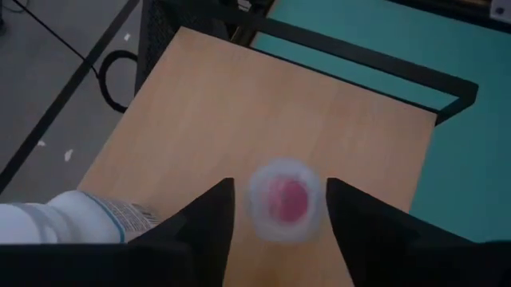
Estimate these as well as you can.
Question: Do you know how far the fingertips are from the bottle at 81,218, in centimeters? Number only.
Answer: 7.5

